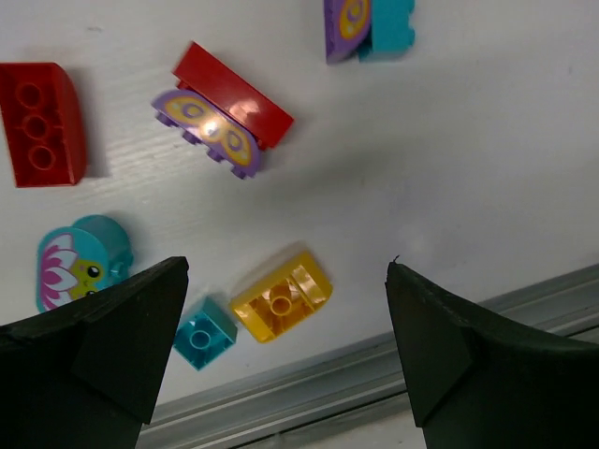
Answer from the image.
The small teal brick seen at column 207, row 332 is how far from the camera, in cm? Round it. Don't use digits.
Twenty-three centimetres
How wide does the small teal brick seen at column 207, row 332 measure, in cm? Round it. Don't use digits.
Four centimetres
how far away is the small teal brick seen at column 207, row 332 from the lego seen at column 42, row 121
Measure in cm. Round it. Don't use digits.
Fifteen centimetres
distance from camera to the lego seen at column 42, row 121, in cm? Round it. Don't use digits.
Nineteen centimetres
